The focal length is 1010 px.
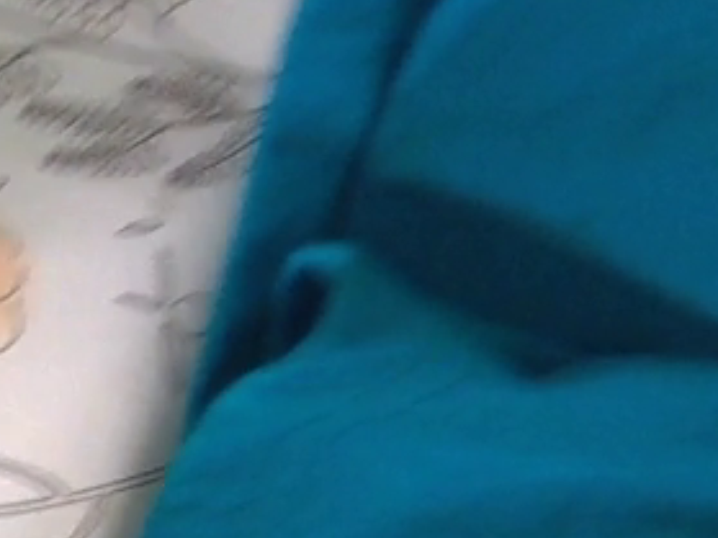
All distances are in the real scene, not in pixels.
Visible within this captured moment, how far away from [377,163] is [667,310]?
55mm

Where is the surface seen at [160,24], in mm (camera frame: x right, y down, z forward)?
(-25, -31, 124)

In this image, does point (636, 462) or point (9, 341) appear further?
point (636, 462)

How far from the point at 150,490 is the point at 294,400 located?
26mm

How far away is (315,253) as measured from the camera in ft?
0.451

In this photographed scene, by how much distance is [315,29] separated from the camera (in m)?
0.132

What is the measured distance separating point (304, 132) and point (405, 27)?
0.063 ft

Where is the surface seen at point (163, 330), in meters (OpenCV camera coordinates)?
(-0.027, 0.009, 0.137)

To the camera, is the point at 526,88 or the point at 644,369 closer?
the point at 526,88

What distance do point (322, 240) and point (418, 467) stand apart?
0.125 feet

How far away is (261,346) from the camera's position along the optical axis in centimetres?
14.1

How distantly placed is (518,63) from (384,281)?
3.5cm

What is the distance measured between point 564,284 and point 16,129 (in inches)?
3.29

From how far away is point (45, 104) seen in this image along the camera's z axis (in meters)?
0.122

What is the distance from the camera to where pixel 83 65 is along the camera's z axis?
0.401ft

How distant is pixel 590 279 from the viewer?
6.19 inches

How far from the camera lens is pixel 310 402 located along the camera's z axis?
0.141 m

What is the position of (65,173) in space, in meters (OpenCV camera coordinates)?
(-0.038, -0.012, 0.125)

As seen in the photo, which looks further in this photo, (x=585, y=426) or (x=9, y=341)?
(x=585, y=426)

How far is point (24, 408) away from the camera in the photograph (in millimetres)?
133

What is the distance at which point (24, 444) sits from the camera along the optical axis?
0.134 meters
